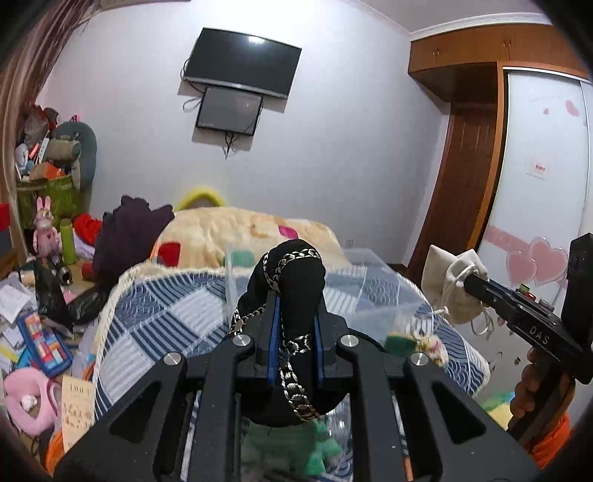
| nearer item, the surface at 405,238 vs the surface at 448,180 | the surface at 448,180 |
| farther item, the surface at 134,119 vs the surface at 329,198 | the surface at 329,198 |
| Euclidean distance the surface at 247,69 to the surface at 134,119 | 83 centimetres |
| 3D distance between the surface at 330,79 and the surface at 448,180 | 152 centimetres |
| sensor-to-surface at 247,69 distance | 117 centimetres |
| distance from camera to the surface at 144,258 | 57 centimetres |
